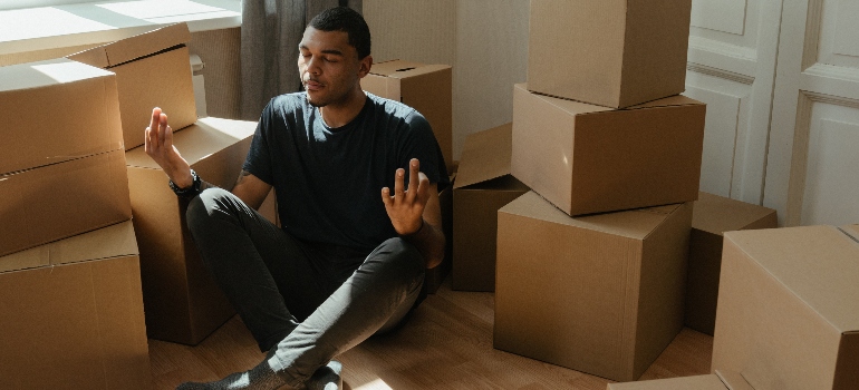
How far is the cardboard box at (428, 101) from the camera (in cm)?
254.9
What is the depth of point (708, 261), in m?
2.217
